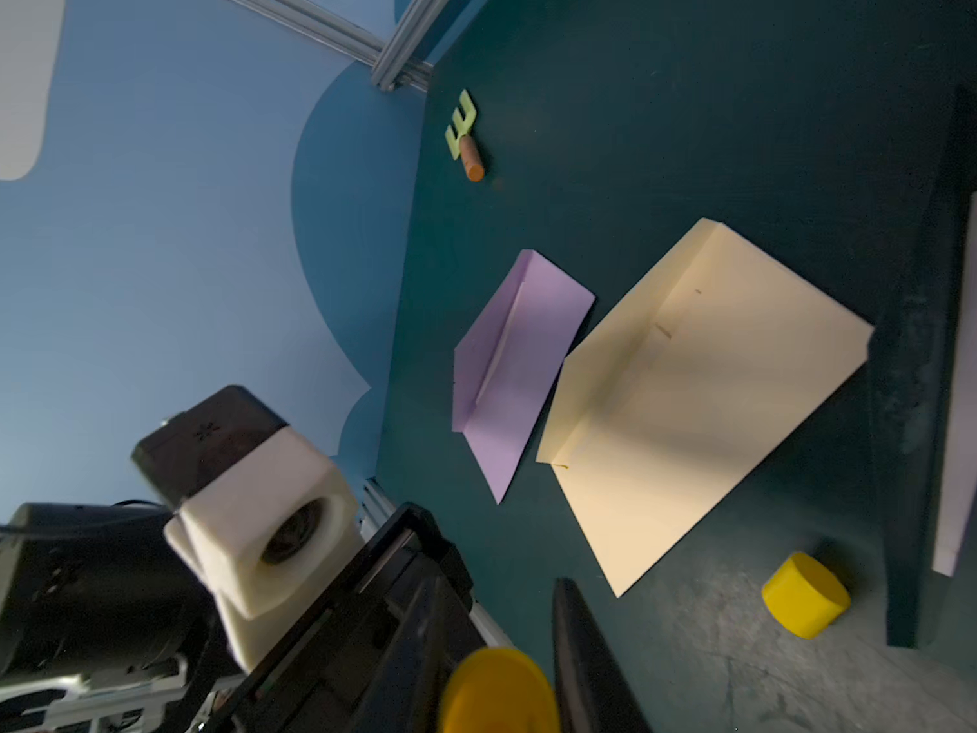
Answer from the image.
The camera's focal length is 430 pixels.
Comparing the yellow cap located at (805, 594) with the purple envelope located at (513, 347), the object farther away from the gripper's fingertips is the purple envelope.
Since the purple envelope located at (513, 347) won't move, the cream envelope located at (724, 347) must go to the left in the image to meet it.
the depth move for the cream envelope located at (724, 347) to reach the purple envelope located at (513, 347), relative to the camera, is farther
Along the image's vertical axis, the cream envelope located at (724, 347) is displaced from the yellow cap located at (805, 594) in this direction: up.
